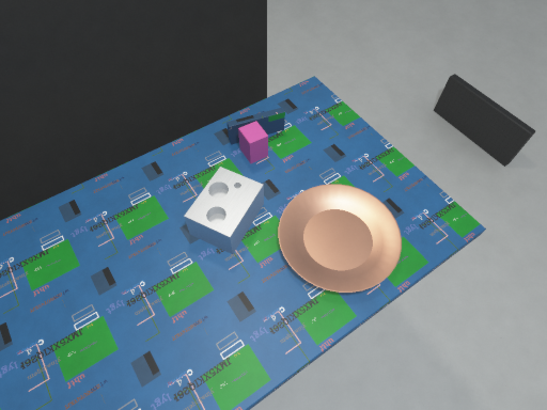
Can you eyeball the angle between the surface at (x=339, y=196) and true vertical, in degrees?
66
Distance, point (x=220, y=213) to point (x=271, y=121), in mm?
279
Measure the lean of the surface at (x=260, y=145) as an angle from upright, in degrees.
1
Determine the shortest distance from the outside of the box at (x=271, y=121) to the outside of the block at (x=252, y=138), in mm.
13
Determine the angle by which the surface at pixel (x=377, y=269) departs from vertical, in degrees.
65
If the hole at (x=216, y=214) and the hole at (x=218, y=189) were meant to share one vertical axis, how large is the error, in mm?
58
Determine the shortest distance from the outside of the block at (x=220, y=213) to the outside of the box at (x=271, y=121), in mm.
123
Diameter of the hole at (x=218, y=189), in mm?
39
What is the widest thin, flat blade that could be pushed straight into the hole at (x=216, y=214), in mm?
38
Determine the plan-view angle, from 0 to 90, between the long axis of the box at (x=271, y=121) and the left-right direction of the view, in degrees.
21
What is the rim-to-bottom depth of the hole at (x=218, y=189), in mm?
23
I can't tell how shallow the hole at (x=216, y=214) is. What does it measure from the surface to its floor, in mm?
25
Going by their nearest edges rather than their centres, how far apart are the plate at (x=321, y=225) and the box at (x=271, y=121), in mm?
197
